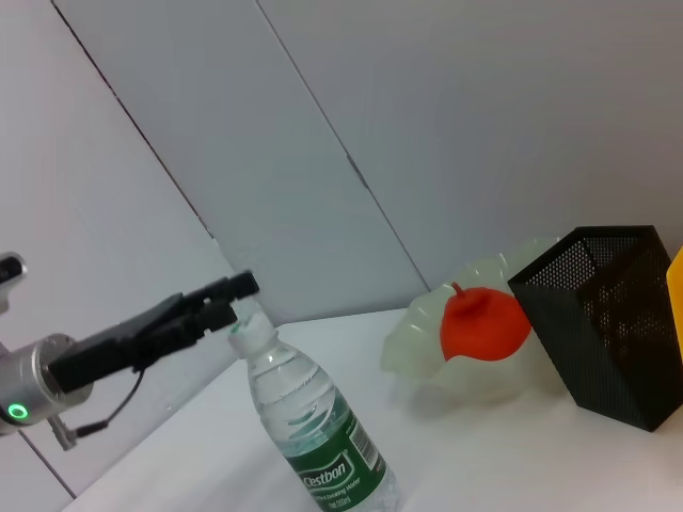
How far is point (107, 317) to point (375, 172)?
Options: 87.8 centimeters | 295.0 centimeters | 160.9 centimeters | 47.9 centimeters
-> 47.9 centimeters
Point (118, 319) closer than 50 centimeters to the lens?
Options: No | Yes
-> No
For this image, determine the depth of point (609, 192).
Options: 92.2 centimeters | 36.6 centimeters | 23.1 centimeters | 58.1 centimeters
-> 58.1 centimeters
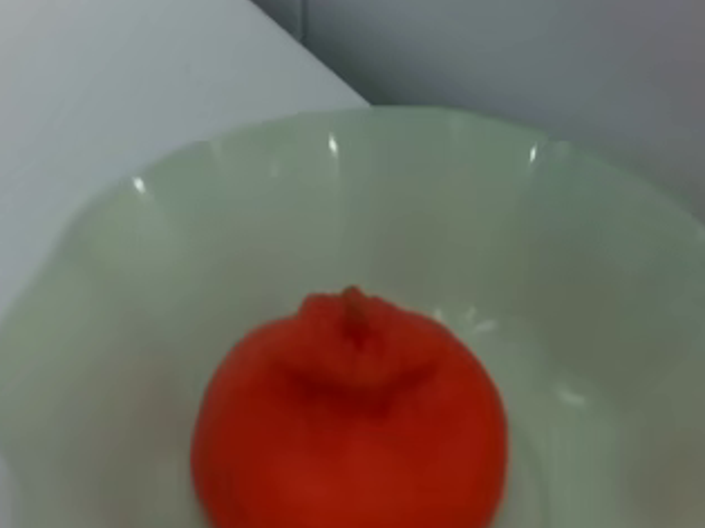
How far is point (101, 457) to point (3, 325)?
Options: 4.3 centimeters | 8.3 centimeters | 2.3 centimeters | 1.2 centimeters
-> 4.3 centimeters
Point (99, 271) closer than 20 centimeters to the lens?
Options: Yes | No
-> No
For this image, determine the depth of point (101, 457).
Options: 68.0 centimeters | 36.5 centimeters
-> 36.5 centimeters
